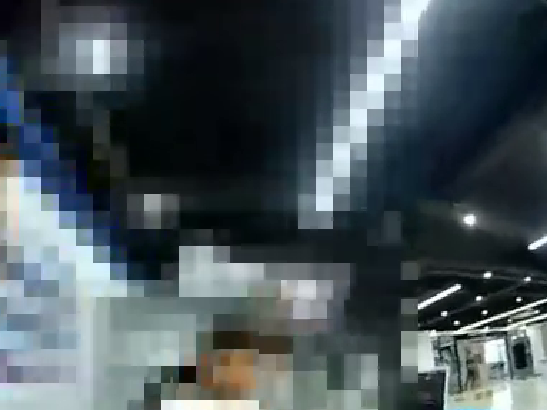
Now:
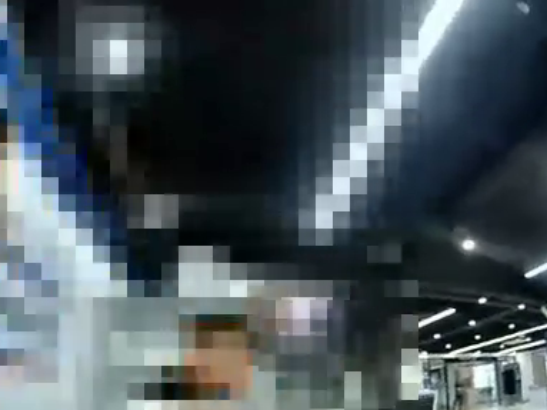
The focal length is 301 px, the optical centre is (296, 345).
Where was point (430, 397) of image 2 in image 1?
[442, 375]
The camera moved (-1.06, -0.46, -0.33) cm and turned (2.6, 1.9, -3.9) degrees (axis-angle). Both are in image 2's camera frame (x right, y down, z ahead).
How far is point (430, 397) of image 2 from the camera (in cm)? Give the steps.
In image 1: (442, 375)
Lens distortion: too large to triangulate
Depth by eye: about 73.4 cm
